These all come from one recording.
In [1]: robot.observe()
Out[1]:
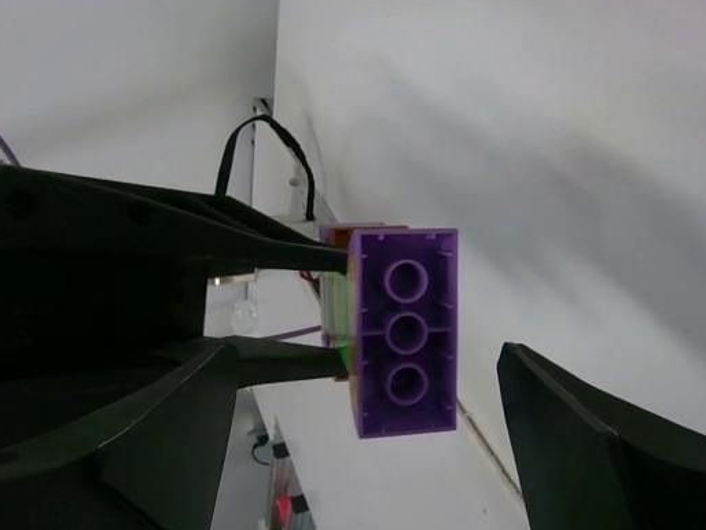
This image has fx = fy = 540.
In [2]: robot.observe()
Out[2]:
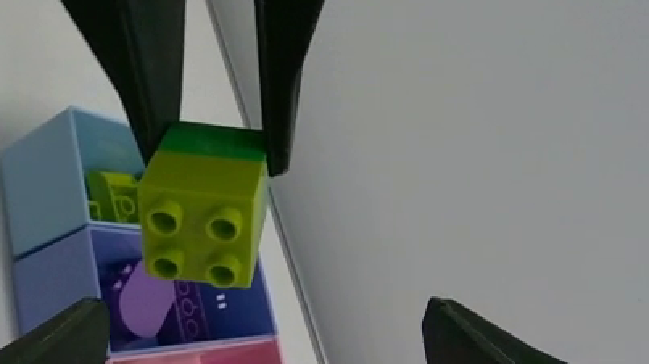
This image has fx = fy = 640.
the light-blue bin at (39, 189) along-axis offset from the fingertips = 18.2 cm
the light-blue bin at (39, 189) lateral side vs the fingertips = Left
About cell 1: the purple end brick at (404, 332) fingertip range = 1.9 cm
